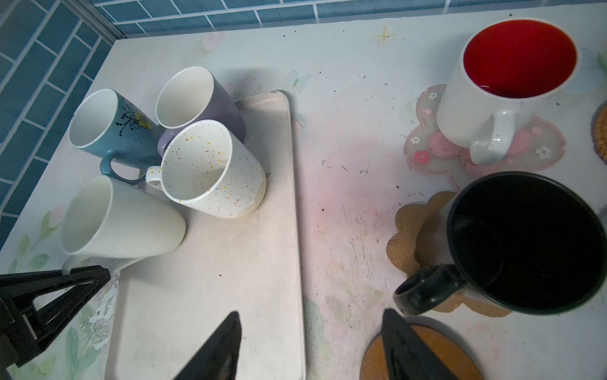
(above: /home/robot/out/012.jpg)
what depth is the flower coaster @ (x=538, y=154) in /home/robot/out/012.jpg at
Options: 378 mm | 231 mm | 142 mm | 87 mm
231 mm
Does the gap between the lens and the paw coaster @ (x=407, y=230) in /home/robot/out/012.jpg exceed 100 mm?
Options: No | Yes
Yes
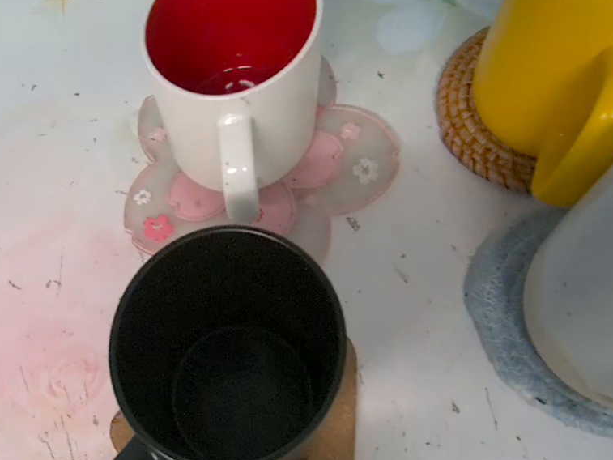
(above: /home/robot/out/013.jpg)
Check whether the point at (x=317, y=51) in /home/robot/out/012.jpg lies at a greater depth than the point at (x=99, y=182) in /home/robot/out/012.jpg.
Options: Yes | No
Yes
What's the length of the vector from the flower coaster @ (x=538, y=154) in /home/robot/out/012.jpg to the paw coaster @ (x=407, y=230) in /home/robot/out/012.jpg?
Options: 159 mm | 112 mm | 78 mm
159 mm
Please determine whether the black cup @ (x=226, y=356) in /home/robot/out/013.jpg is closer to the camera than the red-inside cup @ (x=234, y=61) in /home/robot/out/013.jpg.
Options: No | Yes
Yes
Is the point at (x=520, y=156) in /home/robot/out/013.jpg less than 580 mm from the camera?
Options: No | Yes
Yes
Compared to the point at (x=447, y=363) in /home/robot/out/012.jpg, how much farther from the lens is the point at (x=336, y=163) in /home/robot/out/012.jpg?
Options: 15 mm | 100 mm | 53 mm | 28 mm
100 mm
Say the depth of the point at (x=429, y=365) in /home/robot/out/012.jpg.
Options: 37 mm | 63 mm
63 mm
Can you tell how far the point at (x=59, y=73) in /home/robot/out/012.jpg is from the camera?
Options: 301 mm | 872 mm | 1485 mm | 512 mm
512 mm
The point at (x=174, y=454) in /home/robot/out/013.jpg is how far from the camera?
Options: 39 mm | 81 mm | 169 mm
169 mm
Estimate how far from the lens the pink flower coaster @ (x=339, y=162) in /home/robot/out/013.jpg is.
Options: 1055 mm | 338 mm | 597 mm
338 mm
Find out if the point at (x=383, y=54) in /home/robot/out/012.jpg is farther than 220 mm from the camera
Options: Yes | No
Yes
